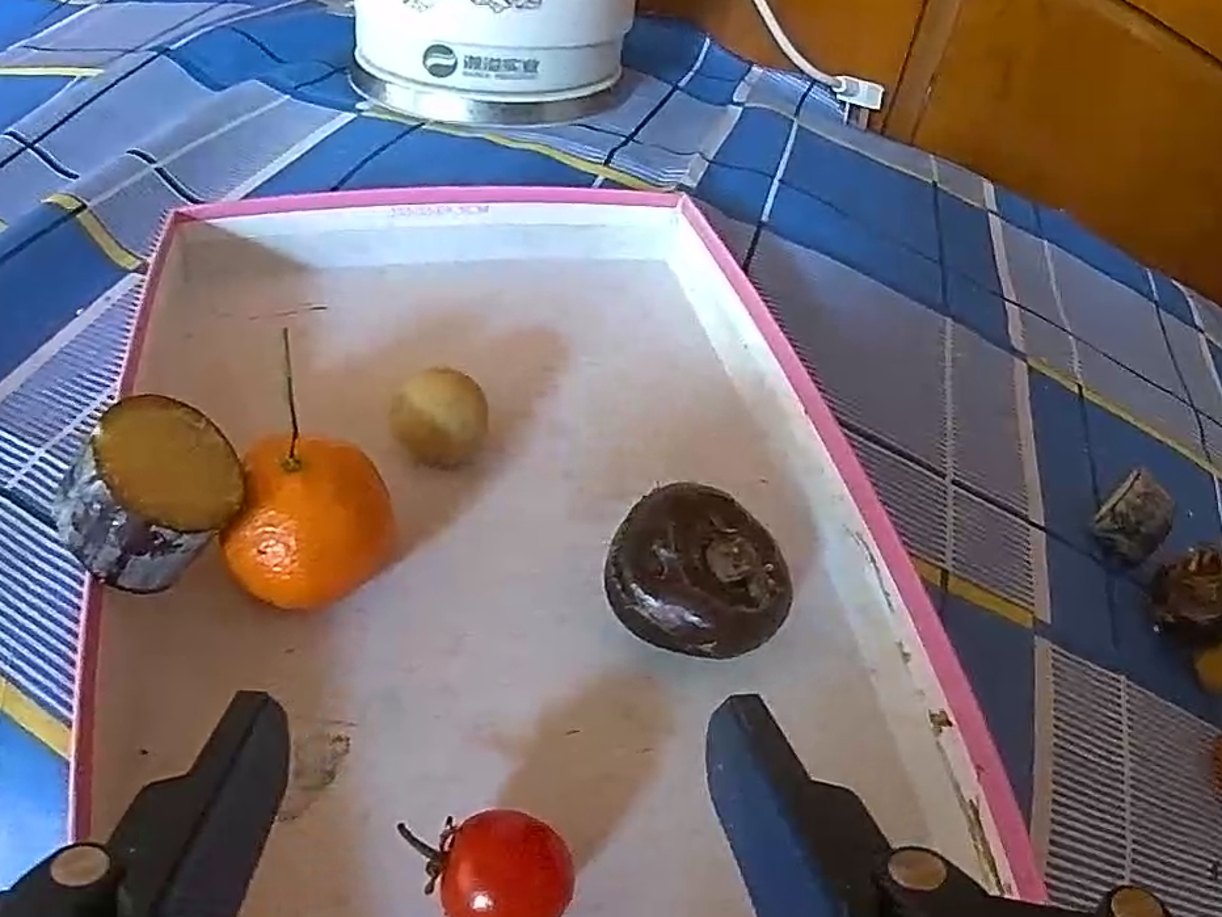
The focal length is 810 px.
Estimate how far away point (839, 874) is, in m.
0.073
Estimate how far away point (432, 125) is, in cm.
36.8
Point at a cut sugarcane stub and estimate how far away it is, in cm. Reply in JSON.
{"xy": [152, 492], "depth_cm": 15.0}
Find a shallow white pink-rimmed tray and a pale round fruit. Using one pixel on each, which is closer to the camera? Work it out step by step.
Shallow white pink-rimmed tray: at (546, 398), depth: about 24.4 cm
Pale round fruit: at (437, 417), depth: about 20.9 cm
Comparison: 20.9 < 24.4
Closer: pale round fruit
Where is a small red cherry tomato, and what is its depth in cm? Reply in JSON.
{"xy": [504, 873], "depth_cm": 13.3}
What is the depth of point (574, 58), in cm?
36.1
